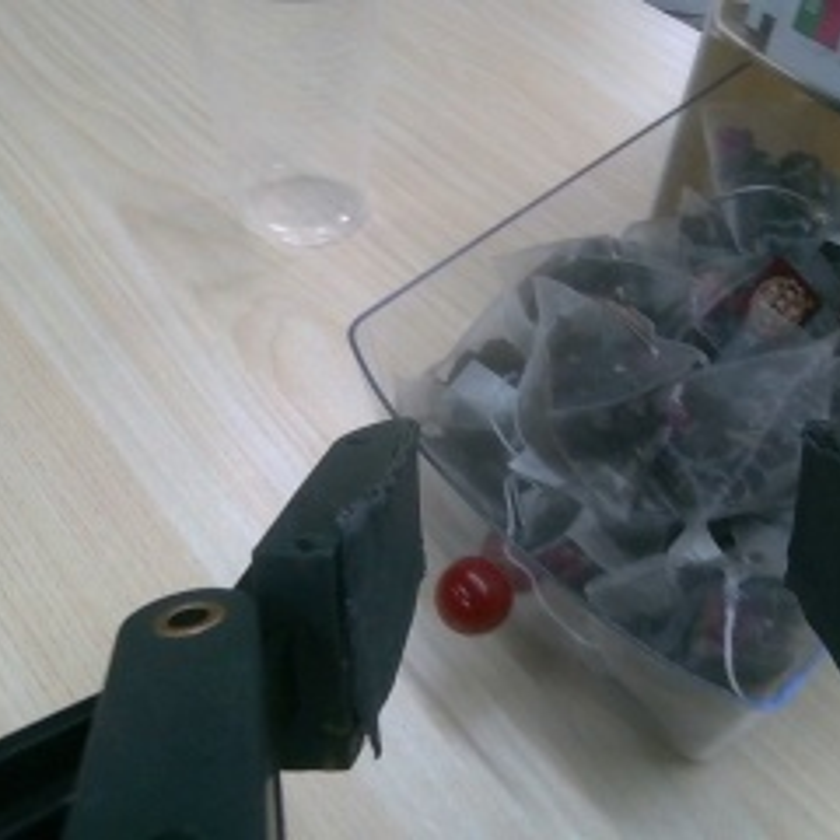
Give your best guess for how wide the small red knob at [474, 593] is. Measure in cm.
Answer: Around 1.5 centimetres across.
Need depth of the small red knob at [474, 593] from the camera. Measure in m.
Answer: It's 0.165 metres away.
